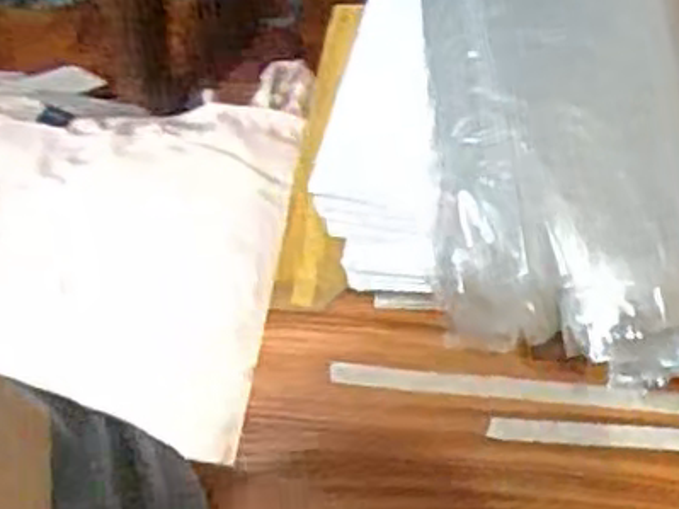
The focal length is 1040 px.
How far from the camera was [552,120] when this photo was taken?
1.603 ft

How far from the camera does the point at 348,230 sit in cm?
59.5

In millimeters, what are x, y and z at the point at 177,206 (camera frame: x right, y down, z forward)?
(-128, -41, 933)

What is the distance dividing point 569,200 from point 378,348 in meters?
0.173

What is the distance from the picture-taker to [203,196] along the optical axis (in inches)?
36.50

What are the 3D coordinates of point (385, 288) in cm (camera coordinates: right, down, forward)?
(2.8, 1.9, 59.5)

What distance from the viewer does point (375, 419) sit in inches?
23.38

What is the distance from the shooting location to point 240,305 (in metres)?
0.904

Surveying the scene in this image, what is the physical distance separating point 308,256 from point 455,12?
175 mm

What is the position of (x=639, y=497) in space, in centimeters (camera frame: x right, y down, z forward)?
(16.1, 13.3, 54.4)

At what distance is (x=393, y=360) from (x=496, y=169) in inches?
6.27

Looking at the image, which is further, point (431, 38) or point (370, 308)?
point (370, 308)

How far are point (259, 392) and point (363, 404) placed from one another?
0.198 ft

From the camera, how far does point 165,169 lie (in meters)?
0.946

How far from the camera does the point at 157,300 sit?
0.926 meters

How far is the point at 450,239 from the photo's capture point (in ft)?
1.625

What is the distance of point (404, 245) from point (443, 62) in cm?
11.2

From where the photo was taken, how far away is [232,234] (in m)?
0.912

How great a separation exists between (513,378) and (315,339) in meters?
0.117
